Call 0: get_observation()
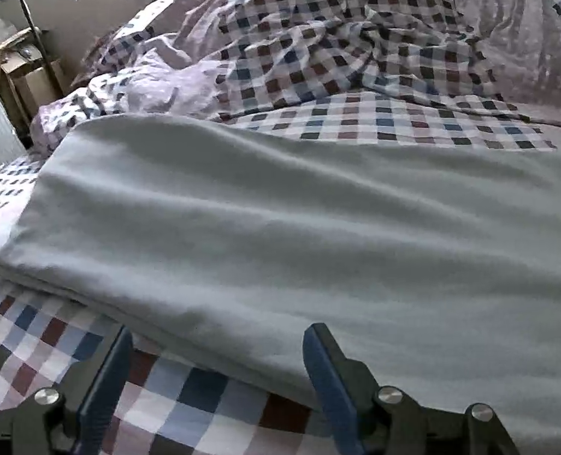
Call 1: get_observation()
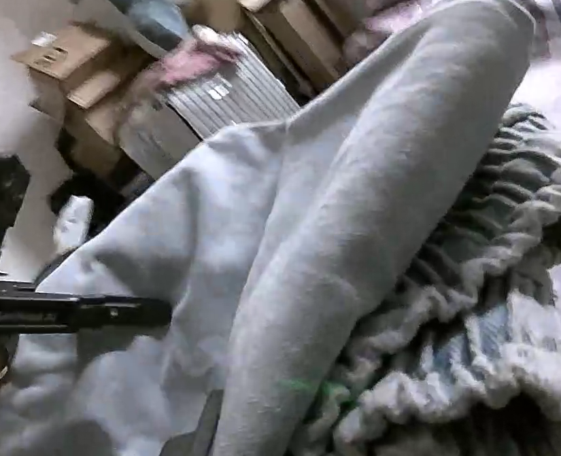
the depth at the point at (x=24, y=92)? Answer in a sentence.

The point at (x=24, y=92) has a depth from the camera of 57.5 inches.

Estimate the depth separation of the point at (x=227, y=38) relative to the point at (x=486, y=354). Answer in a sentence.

Measured from the camera, the point at (x=227, y=38) sits behind the point at (x=486, y=354) by 41.5 inches.

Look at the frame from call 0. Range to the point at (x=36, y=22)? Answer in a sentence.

The scene depth at the point at (x=36, y=22) is 42.2 inches.

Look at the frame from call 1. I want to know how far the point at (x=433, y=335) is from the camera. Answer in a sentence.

Relative to the camera, the point at (x=433, y=335) sits at a depth of 3.2 inches.

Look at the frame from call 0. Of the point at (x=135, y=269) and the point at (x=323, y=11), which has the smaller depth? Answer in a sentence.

Between the point at (x=135, y=269) and the point at (x=323, y=11), the lens is nearest to the point at (x=135, y=269).

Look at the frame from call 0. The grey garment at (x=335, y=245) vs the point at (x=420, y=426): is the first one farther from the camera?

Yes.

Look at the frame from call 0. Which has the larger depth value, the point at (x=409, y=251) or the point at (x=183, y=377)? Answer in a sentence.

Of the point at (x=409, y=251) and the point at (x=183, y=377), the one sitting further away is the point at (x=409, y=251).

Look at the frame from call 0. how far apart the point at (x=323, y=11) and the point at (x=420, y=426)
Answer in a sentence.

The real-world distance between the point at (x=323, y=11) and the point at (x=420, y=426) is approximately 30.7 inches.

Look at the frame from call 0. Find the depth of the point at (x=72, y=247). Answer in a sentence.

The point at (x=72, y=247) has a depth from the camera of 11.0 inches.

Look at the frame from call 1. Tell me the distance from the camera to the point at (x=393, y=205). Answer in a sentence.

The point at (x=393, y=205) lies at roughly 3.3 inches from the camera.

